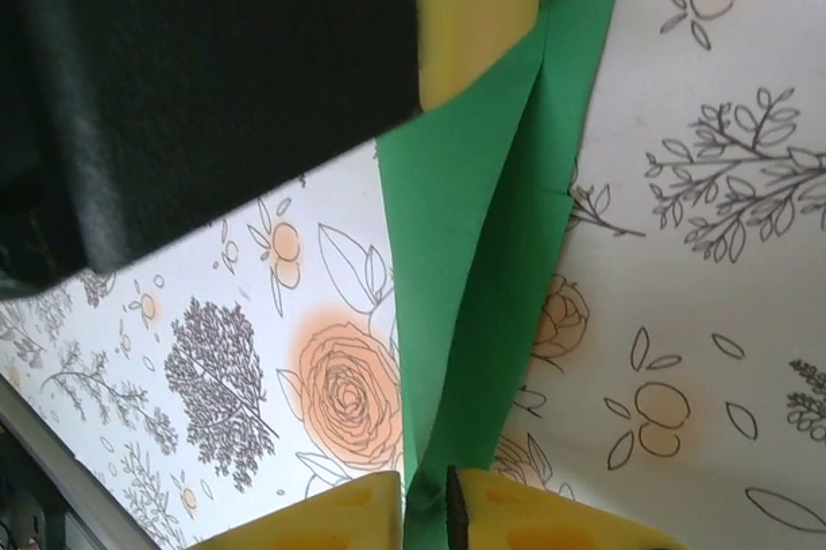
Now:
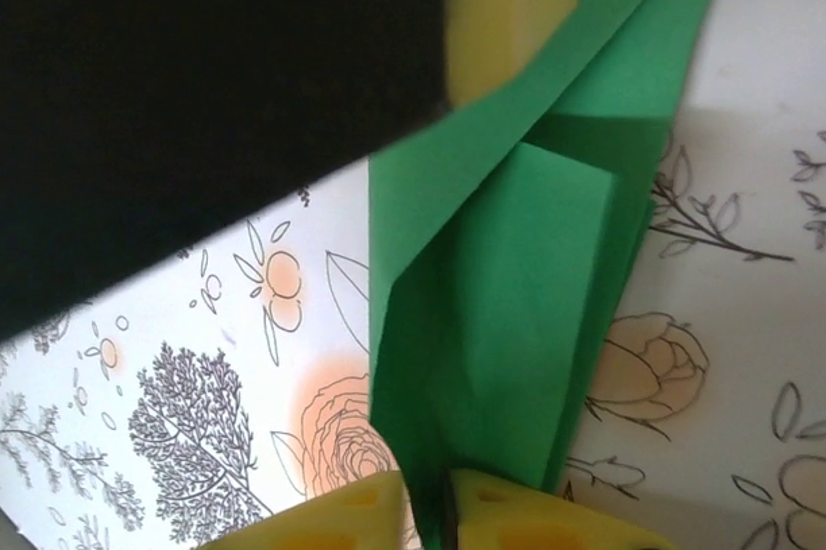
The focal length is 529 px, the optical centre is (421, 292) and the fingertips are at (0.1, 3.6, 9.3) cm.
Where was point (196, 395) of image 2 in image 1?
[218, 341]
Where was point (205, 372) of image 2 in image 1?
[225, 322]
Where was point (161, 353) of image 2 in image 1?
[190, 306]
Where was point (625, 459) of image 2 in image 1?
[532, 386]
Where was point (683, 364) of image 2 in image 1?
[572, 314]
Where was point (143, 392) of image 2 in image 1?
[176, 339]
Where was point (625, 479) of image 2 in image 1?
[533, 402]
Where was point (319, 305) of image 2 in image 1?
[313, 267]
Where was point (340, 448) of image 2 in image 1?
[329, 382]
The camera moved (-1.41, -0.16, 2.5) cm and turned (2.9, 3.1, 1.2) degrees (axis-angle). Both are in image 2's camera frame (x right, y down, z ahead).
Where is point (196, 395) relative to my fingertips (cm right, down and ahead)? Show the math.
In image 1: (218, 341)
Lens distortion: small
Without the rotation = (218, 341) rotated by (-2.9, -3.1, -1.2) degrees = (184, 374)
Shift in y = 374 - 395 = -21 px
Pixels from centre = 374 - 292 = 82 px
Depth = (focal length × move down - pixels from centre × move ahead) / shift = (529 × (-0.16) - 82 × 2.5) / (-21) = (-84.64 - 205) / (-21) = -289.64 / (-21) = 13.8 cm
Right of the camera = (x - centre x) × depth / focal length = (196 - 421) × 13.8 / 529 = -5.9 cm
Down from the camera = (y - centre y) × depth / focal length = (395 - 292) × 13.8 / 529 = 2.7 cm
From the fingertips = (right, down, depth) - fingertips = (-5.9, 2.7, 13.8) - (0.1, 3.6, 9.3) = (-6.0, -0.9, 4.5) cm
Between the fingers? no
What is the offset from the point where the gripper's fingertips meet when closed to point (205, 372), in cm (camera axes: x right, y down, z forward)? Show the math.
In image 1: (225, 322)
Lens distortion: small
Without the rotation = (225, 322) rotated by (-2.9, -3.1, -1.2) degrees = (192, 354)
Shift in y = 354 - 372 = -18 px
Pixels from centre = 354 - 292 = 62 px
Depth = (focal length × move down - pixels from centre × move ahead) / shift = (529 × (-0.16) - 62 × 2.5) / (-18) = (-84.64 - 155) / (-18) = -239.64 / (-18) = 13.3 cm
Right of the camera = (x - centre x) × depth / focal length = (205 - 421) × 13.3 / 529 = -5.4 cm
Down from the camera = (y - centre y) × depth / focal length = (372 - 292) × 13.3 / 529 = 2.0 cm
From the fingertips = (right, down, depth) - fingertips = (-5.4, 2.0, 13.3) - (0.1, 3.6, 9.3) = (-5.5, -1.6, 4.0) cm
Between the fingers? no
